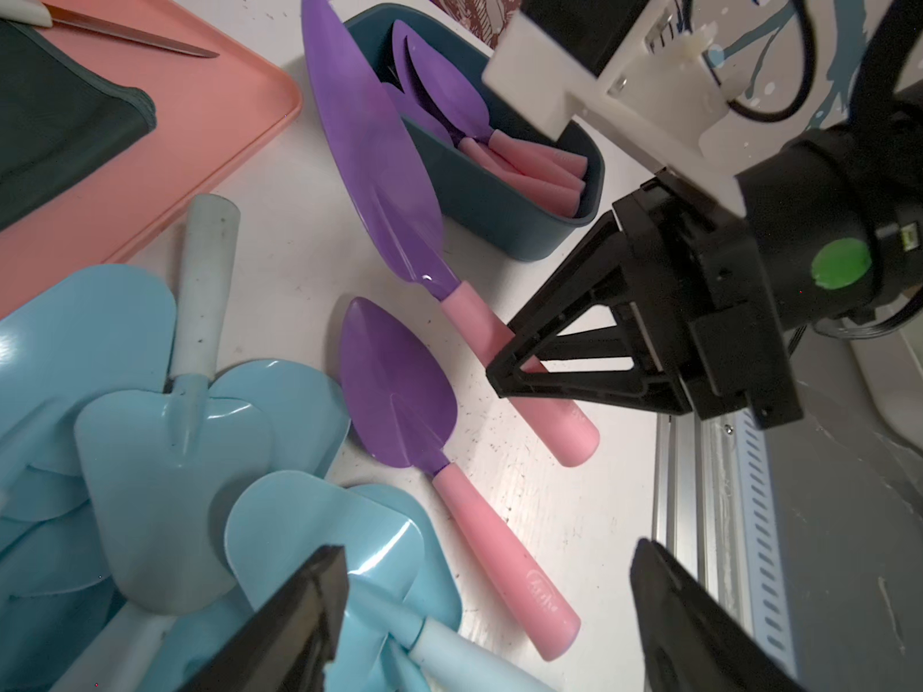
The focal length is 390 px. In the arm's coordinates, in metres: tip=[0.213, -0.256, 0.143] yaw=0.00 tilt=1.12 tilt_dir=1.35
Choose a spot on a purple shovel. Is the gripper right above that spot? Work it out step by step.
Purple shovel: at (379, 164)
Where the gripper would land: (387, 590)
Gap right in the image ~ -0.046 m
Gap up in the image ~ 0.139 m
Image right, in the arm's axes = (cos(yaw), sin(yaw)) = (cos(0.00), sin(0.00)) = (1.000, 0.000)
Image up, in the arm's axes = (-sin(yaw), cos(yaw)) = (0.000, 1.000)
Move = gap right * image right + gap up * image up = -0.046 * (1.000, 0.000) + 0.139 * (0.000, 1.000) = (-0.046, 0.139) m
New position = tip + move = (0.213, -0.256) + (-0.046, 0.139) = (0.167, -0.117) m
Distance to move = sqrt((-0.046)**2 + 0.139**2) = 0.146 m
Lined up (within 0.02 m)? 0.146 >= 0.02, so no
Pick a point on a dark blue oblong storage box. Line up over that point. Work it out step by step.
Dark blue oblong storage box: at (499, 214)
Where the gripper would land: (387, 590)
Gap right in the image ~ 0.050 m
Gap up in the image ~ 0.246 m
Image right, in the arm's axes = (cos(yaw), sin(yaw)) = (cos(0.00), sin(0.00)) = (1.000, 0.000)
Image up, in the arm's axes = (-sin(yaw), cos(yaw)) = (0.000, 1.000)
Move = gap right * image right + gap up * image up = 0.050 * (1.000, 0.000) + 0.246 * (0.000, 1.000) = (0.050, 0.246) m
New position = tip + move = (0.213, -0.256) + (0.050, 0.246) = (0.263, -0.010) m
Distance to move = sqrt(0.050**2 + 0.246**2) = 0.251 m
Already lined up (within 0.02 m)? 0.251 >= 0.02, so no
